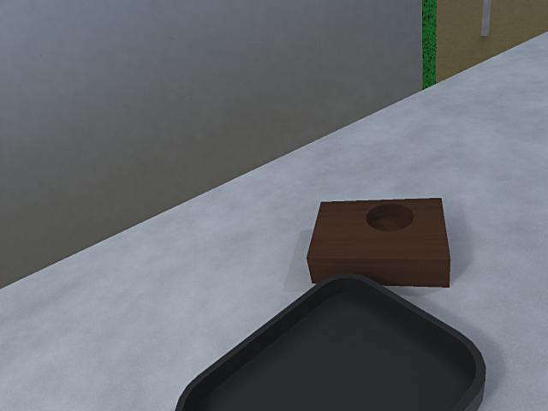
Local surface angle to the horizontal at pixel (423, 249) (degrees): 0°
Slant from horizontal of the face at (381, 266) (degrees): 90°
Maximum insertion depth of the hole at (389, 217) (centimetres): 1.2 centimetres
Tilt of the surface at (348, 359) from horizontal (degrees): 0°
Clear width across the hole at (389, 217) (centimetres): 3.2 centimetres
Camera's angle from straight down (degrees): 57°
